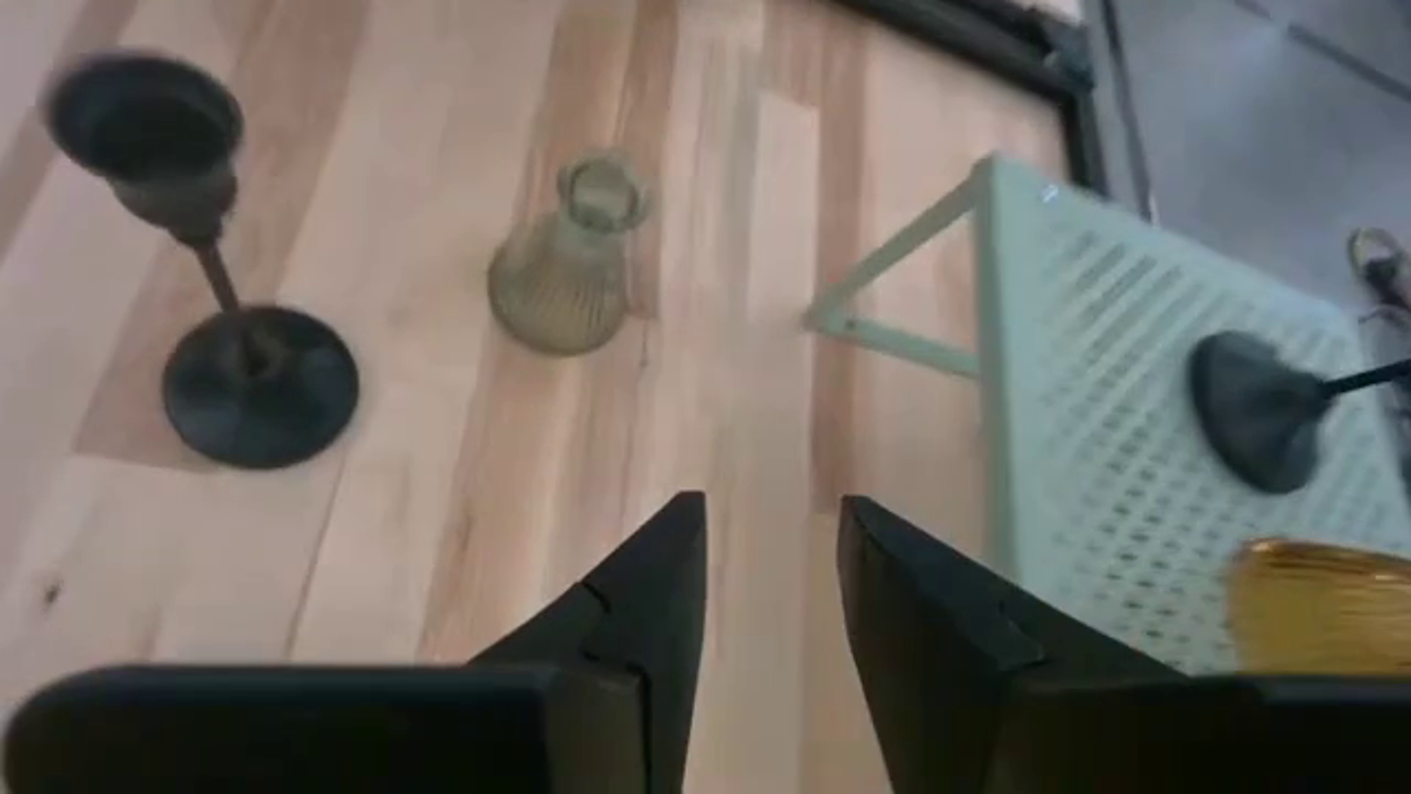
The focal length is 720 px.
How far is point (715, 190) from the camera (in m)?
0.420
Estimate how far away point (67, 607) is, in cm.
24.5
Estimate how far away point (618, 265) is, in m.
0.338
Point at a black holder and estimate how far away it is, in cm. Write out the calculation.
Pixel: (1262, 400)
Edge pixels: (1279, 492), (1298, 372)
Size in the image = √((1298 − 1279)² + (492 − 372)²) = 121 px
Physical size ≈ 4.8 cm
Distance = focal length × physical size / size in the image = 720 × 4.8 / 121 = 28.6 cm
